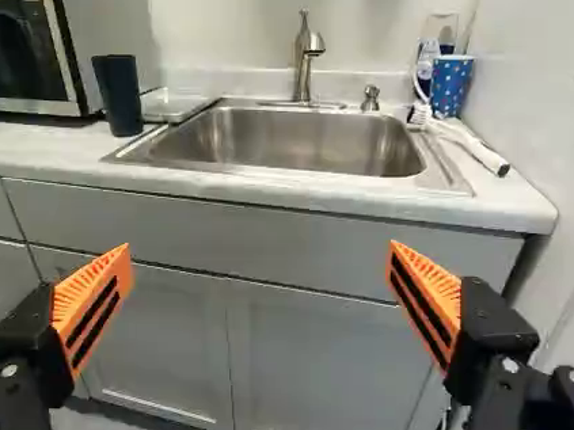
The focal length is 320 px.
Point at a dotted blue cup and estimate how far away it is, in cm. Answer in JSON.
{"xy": [452, 87], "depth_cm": 77.9}
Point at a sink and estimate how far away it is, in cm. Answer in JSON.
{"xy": [287, 140], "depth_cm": 95.2}
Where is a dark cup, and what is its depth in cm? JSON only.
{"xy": [117, 95], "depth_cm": 68.1}
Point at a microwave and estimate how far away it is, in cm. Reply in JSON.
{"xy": [103, 30], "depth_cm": 80.2}
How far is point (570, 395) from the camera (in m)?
0.094
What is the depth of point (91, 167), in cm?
58.6
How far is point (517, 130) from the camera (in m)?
0.548
